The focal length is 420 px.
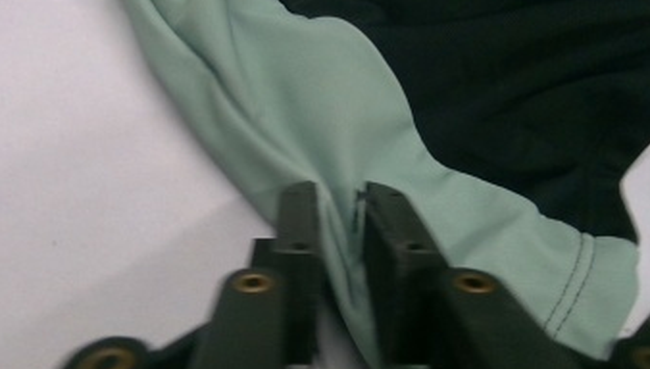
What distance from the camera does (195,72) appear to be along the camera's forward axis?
11.4 cm

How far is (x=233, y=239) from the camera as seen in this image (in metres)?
0.09

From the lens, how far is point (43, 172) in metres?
0.10

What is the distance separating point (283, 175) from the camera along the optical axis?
10.4cm

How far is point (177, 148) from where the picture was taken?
0.11m

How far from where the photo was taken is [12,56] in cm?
11.8

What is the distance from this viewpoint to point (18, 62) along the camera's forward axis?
0.12m

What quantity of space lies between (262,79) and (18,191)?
0.239 ft

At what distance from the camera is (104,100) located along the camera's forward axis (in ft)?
0.39

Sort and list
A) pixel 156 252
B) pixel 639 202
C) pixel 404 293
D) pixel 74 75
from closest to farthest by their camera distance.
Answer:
pixel 404 293 → pixel 156 252 → pixel 74 75 → pixel 639 202

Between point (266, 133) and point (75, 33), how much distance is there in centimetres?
7.5

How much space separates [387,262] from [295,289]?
0.02 metres

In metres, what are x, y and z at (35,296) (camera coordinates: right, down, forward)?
(-0.064, 0.025, 0.086)

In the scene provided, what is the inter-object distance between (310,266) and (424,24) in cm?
13.7

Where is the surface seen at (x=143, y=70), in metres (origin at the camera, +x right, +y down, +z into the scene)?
(-0.052, -0.033, 0.115)

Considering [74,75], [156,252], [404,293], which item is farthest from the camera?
[74,75]

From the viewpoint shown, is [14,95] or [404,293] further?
[14,95]

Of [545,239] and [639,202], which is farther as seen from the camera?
[639,202]

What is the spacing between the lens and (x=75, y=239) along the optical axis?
9.5cm

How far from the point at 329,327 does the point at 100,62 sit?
10.5 centimetres

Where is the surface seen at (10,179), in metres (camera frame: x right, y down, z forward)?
(-0.079, -0.001, 0.098)

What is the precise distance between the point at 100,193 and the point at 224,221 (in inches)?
1.44

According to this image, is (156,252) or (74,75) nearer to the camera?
(156,252)
